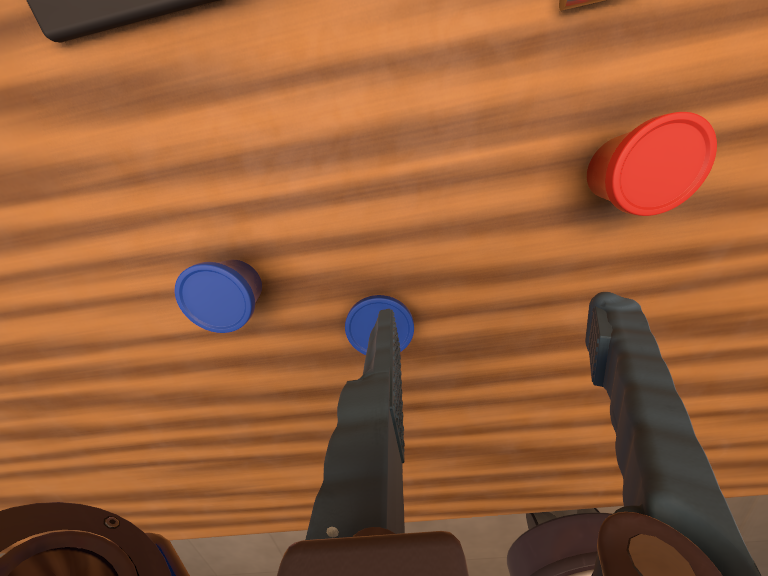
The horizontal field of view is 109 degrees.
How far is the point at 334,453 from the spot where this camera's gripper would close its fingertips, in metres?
0.113

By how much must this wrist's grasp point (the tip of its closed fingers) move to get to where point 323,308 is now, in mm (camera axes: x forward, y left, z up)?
(125, 81, 6)

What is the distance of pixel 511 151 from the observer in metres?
0.257

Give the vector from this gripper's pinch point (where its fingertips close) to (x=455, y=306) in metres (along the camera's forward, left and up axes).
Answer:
(0.120, -0.074, 0.009)

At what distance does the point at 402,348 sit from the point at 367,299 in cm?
7.5

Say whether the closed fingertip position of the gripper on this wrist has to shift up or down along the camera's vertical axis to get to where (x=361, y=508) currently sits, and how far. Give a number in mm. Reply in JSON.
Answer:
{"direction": "down", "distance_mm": 31}

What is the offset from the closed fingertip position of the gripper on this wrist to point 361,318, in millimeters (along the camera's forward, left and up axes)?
(114, 36, -5)

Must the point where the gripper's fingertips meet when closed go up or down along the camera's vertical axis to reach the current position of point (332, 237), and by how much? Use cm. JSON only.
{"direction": "up", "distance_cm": 8.4}

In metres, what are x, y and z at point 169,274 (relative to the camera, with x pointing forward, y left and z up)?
(0.314, 0.244, 0.015)

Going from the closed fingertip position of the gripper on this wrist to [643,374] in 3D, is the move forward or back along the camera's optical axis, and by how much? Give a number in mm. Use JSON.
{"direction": "back", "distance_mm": 96}

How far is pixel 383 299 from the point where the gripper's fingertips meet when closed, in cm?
10.4

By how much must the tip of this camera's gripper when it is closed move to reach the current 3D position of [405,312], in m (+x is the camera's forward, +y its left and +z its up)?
(0.107, -0.014, 0.003)

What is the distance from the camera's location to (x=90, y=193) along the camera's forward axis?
0.281 m

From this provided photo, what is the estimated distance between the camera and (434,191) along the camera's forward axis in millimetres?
272

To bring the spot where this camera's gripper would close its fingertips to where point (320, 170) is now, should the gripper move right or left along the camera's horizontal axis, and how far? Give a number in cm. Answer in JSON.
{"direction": "left", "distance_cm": 7.1}

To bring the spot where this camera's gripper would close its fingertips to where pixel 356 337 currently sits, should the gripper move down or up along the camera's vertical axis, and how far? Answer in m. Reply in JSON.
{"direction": "down", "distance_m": 0.028}

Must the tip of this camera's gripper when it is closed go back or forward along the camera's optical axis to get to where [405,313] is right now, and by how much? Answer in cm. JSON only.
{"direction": "forward", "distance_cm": 10.8}

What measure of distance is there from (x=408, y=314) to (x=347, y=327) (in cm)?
7.2

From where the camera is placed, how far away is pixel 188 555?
2.005 meters

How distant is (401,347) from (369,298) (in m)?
0.073
